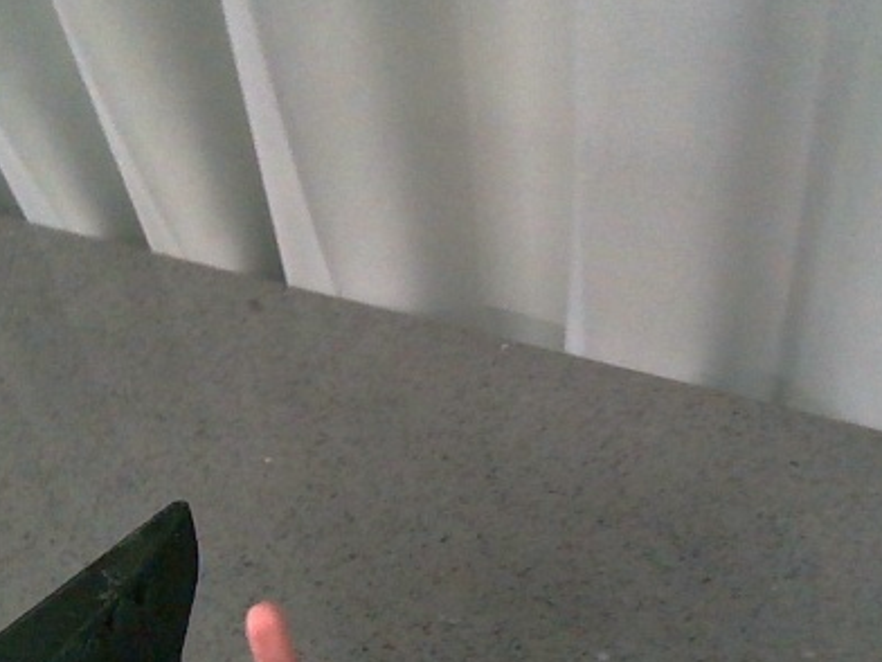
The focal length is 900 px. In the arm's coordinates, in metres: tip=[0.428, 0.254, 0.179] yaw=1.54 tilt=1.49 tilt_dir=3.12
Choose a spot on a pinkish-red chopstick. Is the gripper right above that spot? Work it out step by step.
Pinkish-red chopstick: pixel (268, 640)
Where the gripper would land: below the picture
Offset right in the picture ≈ -0.059 m
Offset up in the picture ≈ 0.043 m
Picture right, in the arm's axes = (cos(yaw), sin(yaw)) = (cos(1.54), sin(1.54)) = (0.031, 1.000)
Picture up, in the arm's axes = (-sin(yaw), cos(yaw)) = (-1.000, 0.031)
Move = offset right × picture right + offset up × picture up = -0.059 × (0.031, 1.000) + 0.043 × (-1.000, 0.031) = (-0.045, -0.058) m
Target = tip + move = (0.428, 0.254) + (-0.045, -0.058) = (0.383, 0.196) m
Length of the move = √((-0.045)² + (-0.058)²) = 0.073 m
Lined up (within 0.02 m)? 0.073 ≥ 0.02, so no
